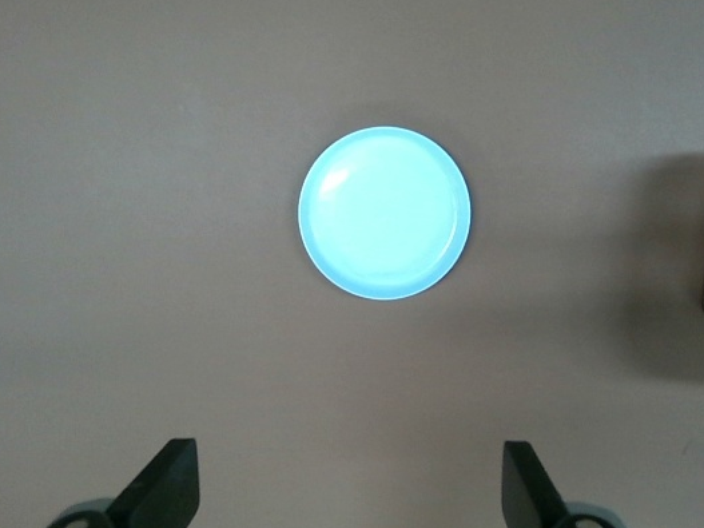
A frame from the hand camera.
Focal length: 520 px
(1) Is moving up or moving down in the wrist cam view what aims the gripper at the blue plate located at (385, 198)?
Solution: up
(2) Which way should I jog the tool to line it up with the blue plate, left or right?
Solution: right
(3) In the approach direction, what's the distance between the fingertips and the blue plate, in cm?
Solution: 41.8 cm
